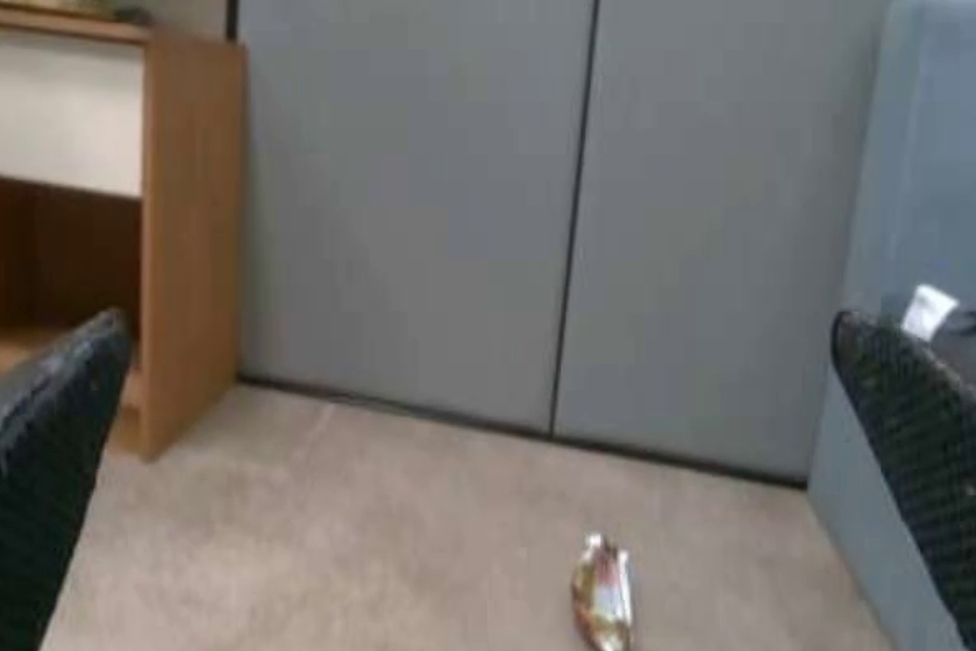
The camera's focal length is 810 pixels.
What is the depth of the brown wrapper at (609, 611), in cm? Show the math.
Actual span ≈ 6.4 cm
Edges: (574, 614), (633, 610)
Apparent span = √((633 − 574)² + (614 − 610)²) = 59 px
Depth = focal length × actual span / apparent span = 810 × 6.4 / 59 = 87.9 cm
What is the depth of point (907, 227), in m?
1.00
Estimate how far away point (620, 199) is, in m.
1.27
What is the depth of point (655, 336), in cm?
130.7
